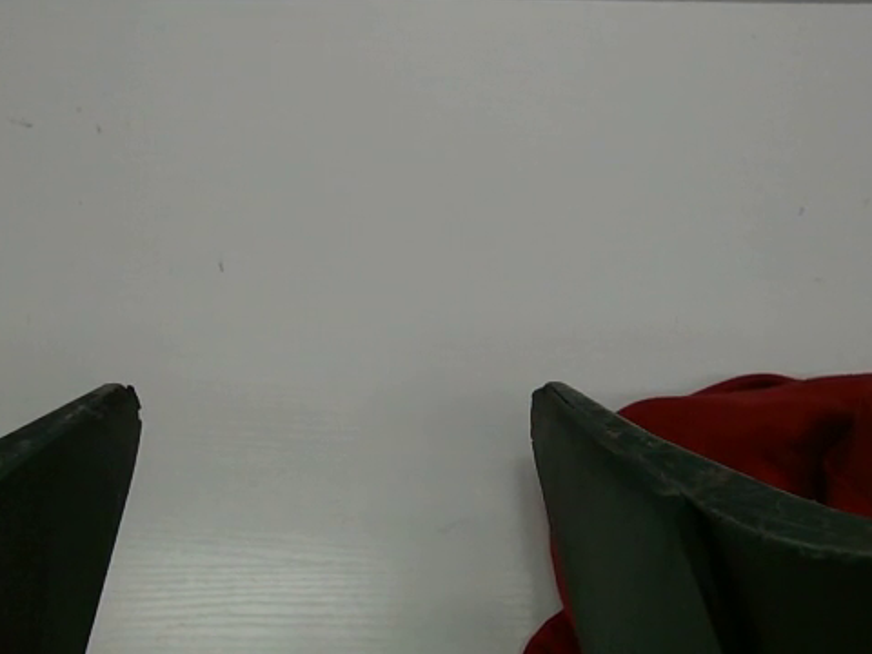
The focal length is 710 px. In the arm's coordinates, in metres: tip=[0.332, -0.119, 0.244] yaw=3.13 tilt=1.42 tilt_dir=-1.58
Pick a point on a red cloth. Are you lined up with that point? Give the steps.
Red cloth: pixel (849, 444)
Spot straight below the gripper: (351, 588)
Offset right in the image ≈ 0.215 m
Offset up in the image ≈ 0.046 m
Image right, in the arm's axes = (cos(yaw), sin(yaw)) = (cos(3.13), sin(3.13)) = (-1.000, 0.012)
Image up, in the arm's axes = (-sin(yaw), cos(yaw)) = (-0.012, -1.000)
Move = offset right × image right + offset up × image up = 0.215 × (-1.000, 0.012) + 0.046 × (-0.012, -1.000) = (-0.216, -0.043) m
Target = tip + move = (0.332, -0.119) + (-0.216, -0.043) = (0.116, -0.162) m
Distance to move = √((-0.216)² + (-0.043)²) = 0.220 m
Lined up (within 0.02 m)? 0.220 ≥ 0.02, so no
